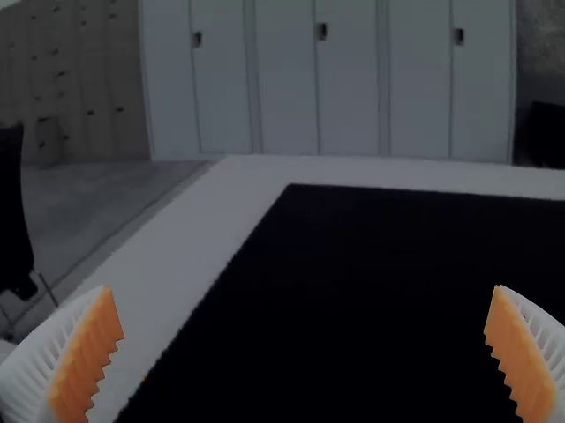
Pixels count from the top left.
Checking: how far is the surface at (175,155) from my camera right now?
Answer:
154.7 in
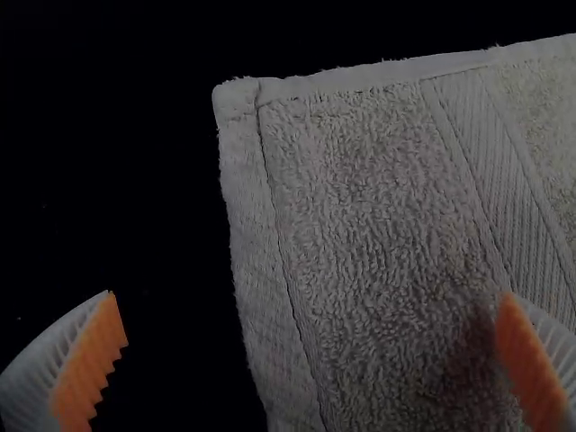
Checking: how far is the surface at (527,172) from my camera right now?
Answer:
5.4 in
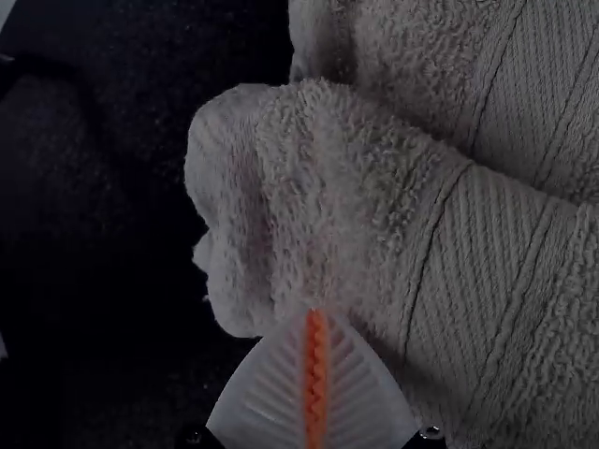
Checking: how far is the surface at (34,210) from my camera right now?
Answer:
11.0 in
